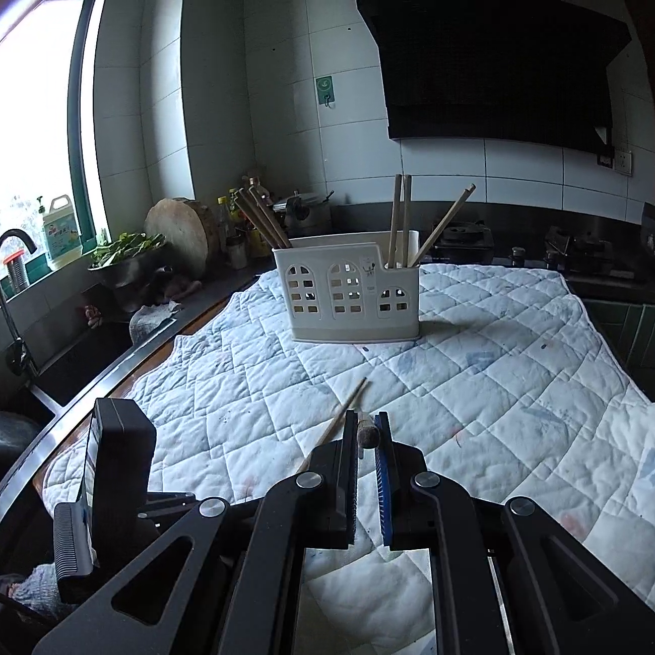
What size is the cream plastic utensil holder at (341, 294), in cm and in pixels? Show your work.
True size ≈ 18.6 cm
Edges: (283, 293), (418, 284)
Size in the image = √((418 − 283)² + (293 − 284)²) = 135 px
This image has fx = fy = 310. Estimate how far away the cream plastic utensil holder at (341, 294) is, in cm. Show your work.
Depth = focal length × true size ÷ size in the image = 310 × 18.6 ÷ 135 = 42.7 cm
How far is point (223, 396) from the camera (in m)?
0.365
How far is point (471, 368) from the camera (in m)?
0.369
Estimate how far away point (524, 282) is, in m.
0.579
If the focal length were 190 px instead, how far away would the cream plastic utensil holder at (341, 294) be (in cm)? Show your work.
Depth = focal length × true size ÷ size in the image = 190 × 18.6 ÷ 135 = 26.2 cm
